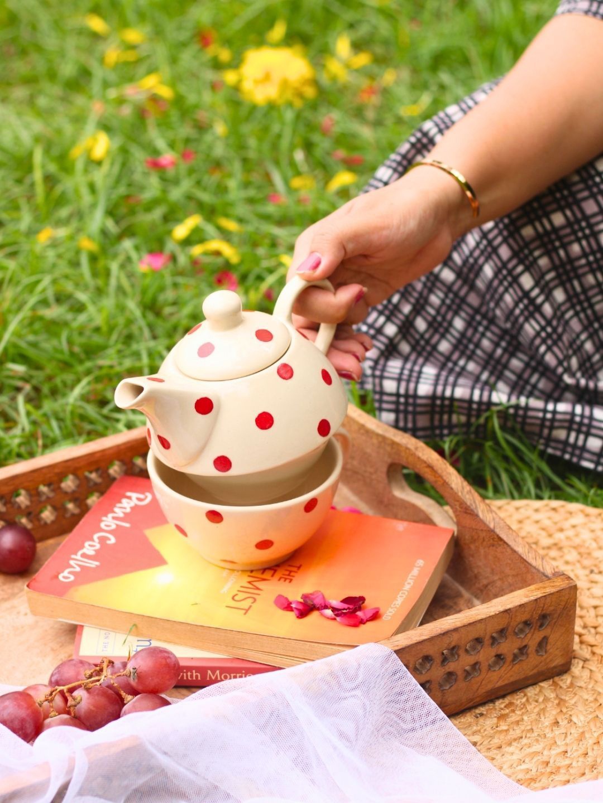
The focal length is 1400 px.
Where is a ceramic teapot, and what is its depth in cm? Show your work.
Pixel: (242, 400)
Edges: (166, 464), (332, 289)
Span in the image = sqrt((332 - 166)**2 + (464 - 289)**2) = 241 px
True span ~ 11.3 cm
Depth = focal length * true span / span in the image = 1400 * 11.3 / 241 = 65.6 cm
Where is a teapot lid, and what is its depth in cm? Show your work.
Pixel: (231, 340)
Edges: (175, 353), (287, 328)
Span in the image = sqrt((287 - 175)**2 + (353 - 328)**2) = 115 px
True span ~ 5.4 cm
Depth = focal length * true span / span in the image = 1400 * 5.4 / 115 = 65.7 cm
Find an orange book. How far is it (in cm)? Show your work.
Pixel: (235, 602)
Edges: (36, 576), (438, 583)
Span in the image = sqrt((438 - 36)**2 + (583 - 576)**2) = 402 px
True span ~ 20.4 cm
Depth = focal length * true span / span in the image = 1400 * 20.4 / 402 = 71.0 cm
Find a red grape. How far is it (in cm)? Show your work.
Pixel: (154, 670)
Edges: (129, 668), (179, 668)
Span in the image = 179 - 129 = 50 px
True span ~ 2.3 cm
Depth = focal length * true span / span in the image = 1400 * 2.3 / 50 = 64.4 cm
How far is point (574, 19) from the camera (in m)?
0.90
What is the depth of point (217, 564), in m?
0.72
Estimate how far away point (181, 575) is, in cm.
71.6
